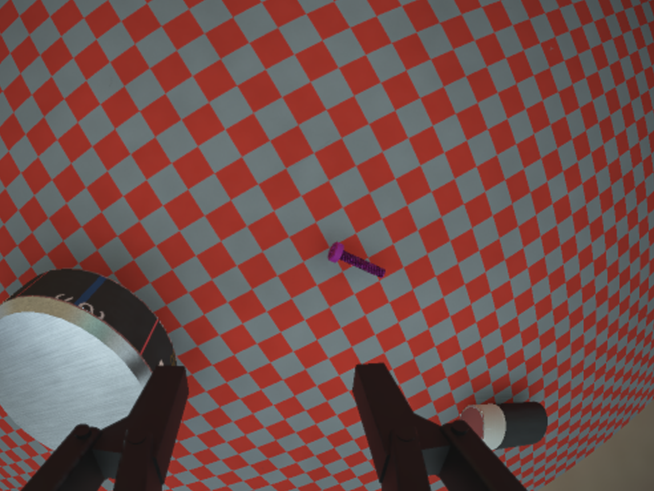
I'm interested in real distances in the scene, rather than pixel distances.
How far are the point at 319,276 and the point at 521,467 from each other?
0.232 metres

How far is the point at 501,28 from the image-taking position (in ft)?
0.411

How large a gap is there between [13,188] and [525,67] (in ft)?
0.718

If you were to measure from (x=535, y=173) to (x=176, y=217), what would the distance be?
0.496ft

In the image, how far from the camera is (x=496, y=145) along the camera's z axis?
5.53 inches

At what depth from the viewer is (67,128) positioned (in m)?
0.110

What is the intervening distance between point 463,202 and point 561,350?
0.121 metres

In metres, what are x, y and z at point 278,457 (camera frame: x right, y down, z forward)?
(-0.023, 0.113, 0.175)

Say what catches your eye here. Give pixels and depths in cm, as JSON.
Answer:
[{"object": "can", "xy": [71, 353], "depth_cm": 10.2}, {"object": "battery", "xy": [507, 423], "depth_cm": 16.6}, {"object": "bolt", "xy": [354, 260], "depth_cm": 14.0}]

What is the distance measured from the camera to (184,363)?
0.148 meters

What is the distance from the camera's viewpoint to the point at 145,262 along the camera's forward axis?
0.132 metres

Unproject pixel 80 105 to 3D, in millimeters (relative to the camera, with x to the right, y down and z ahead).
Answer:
(-88, -53, 109)

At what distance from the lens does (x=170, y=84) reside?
0.114m

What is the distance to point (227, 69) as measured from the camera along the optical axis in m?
0.116

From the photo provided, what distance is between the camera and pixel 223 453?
0.169m
